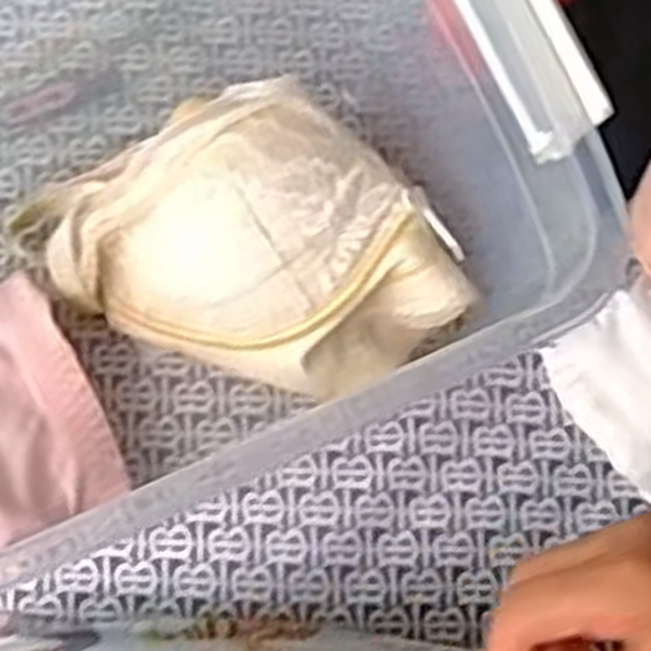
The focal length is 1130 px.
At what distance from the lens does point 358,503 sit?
561 mm

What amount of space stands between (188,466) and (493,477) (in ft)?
0.509

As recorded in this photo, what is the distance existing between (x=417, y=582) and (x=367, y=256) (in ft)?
0.551

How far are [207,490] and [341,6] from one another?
0.898 ft

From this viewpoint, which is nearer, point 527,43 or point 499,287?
point 527,43

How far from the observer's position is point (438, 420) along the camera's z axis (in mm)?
575

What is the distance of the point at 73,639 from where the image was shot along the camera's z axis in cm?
51.4

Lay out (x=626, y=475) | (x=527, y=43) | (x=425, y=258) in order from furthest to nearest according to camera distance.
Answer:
1. (x=626, y=475)
2. (x=425, y=258)
3. (x=527, y=43)

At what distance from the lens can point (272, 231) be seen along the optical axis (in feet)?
1.661

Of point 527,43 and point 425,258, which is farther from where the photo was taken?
point 425,258

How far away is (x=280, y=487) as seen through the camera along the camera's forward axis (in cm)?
56.2

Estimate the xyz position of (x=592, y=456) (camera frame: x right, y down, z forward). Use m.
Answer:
(0.138, 0.068, 0.580)

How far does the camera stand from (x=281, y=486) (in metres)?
0.562

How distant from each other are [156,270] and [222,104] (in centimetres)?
8.4

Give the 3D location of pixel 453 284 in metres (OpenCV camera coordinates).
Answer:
(0.059, -0.019, 0.527)

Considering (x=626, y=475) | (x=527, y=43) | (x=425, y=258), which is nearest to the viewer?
(x=527, y=43)

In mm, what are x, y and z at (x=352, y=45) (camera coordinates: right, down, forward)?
(15, -151, 625)

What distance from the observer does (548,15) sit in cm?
45.8

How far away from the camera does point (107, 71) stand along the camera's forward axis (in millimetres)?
613

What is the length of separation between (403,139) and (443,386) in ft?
0.446

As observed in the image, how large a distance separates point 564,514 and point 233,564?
0.171 meters

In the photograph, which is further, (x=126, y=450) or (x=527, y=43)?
(x=126, y=450)

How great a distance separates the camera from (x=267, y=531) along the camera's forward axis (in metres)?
0.557
